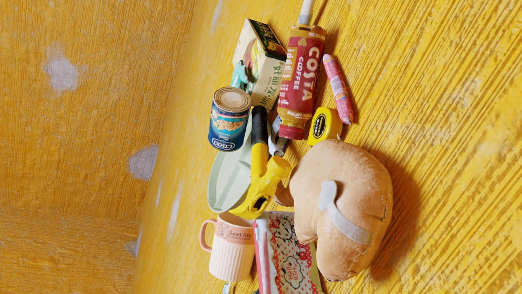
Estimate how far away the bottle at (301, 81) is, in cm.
59.0
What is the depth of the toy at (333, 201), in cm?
45.0
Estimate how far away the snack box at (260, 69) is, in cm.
81.9
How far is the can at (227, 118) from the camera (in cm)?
73.4
